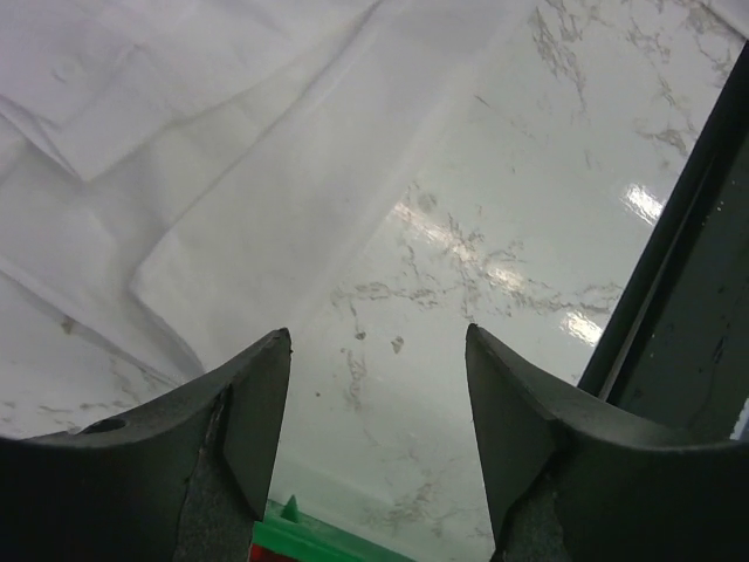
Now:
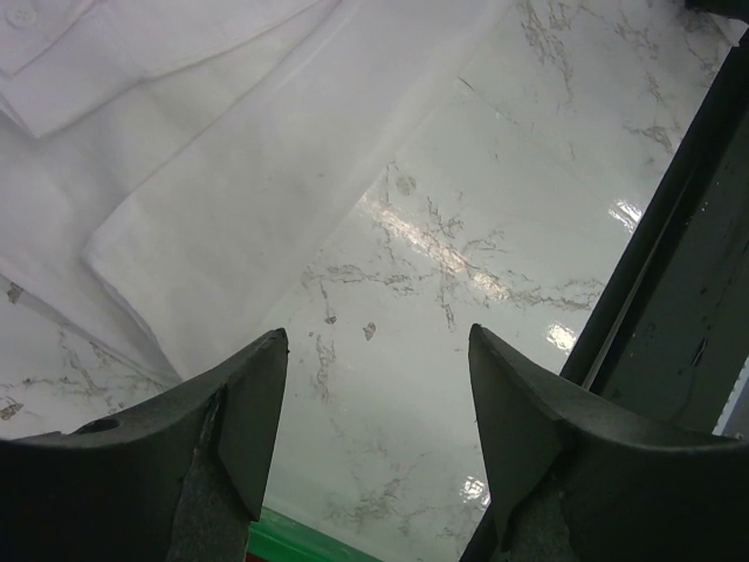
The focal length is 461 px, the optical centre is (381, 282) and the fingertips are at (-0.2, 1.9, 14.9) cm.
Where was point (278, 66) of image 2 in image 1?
[301, 98]
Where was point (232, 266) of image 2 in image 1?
[266, 290]
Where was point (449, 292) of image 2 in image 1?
[472, 303]
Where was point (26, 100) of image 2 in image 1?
[77, 150]
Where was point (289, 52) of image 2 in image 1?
[311, 83]
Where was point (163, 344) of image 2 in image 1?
[206, 367]
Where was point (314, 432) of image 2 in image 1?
[349, 442]
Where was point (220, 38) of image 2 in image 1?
[246, 74]
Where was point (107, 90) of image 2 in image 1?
[145, 133]
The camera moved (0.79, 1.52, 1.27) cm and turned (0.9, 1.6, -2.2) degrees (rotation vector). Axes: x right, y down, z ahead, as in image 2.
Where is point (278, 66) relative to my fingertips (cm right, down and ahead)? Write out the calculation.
Match in image 1: (301, 98)
Lens distortion: small
Corrected for the turn = (301, 98) rotated by (-0.9, -1.6, 2.2) degrees = (295, 102)
Disparity in y = 102 - 66 = 36 px
Pixels from centre = 102 - 282 = -180 px
Depth = (focal length · move down - pixels from centre · move ahead) / disparity = (461 · 1.52 - (-180) · 1.27) / 36 = (700.72 - (-228.6)) / 36 = 929.32 / 36 = 25.8 cm
Right of the camera = (x - centre x) · depth / focal length = (278 - 381) · 25.8 / 461 = -5.8 cm
Down from the camera = (y - centre y) · depth / focal length = (66 - 282) · 25.8 / 461 = -12.1 cm
Offset = (right, down, depth) - fingertips = (-5.8, -12.1, 25.8) - (-0.2, 1.9, 14.9) = (-5.6, -14.0, 10.9) cm
Between the fingers? no
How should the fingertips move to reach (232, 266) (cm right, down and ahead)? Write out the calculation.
Match in image 1: (266, 290)
Lens distortion: small
Corrected for the turn = (266, 290) rotated by (-0.9, -1.6, 2.2) degrees = (252, 293)
Disparity in y = 293 - 266 = 27 px
Pixels from centre = 293 - 282 = 11 px
Depth = (focal length · move down - pixels from centre · move ahead) / disparity = (461 · 1.52 - 11 · 1.27) / 27 = (700.72 - 13.97) / 27 = 686.75 / 27 = 25.4 cm
Right of the camera = (x - centre x) · depth / focal length = (232 - 381) · 25.4 / 461 = -8.2 cm
Down from the camera = (y - centre y) · depth / focal length = (266 - 282) · 25.4 / 461 = -0.9 cm
Offset = (right, down, depth) - fingertips = (-8.2, -0.9, 25.4) - (-0.2, 1.9, 14.9) = (-8.0, -2.8, 10.5) cm
Between the fingers? no
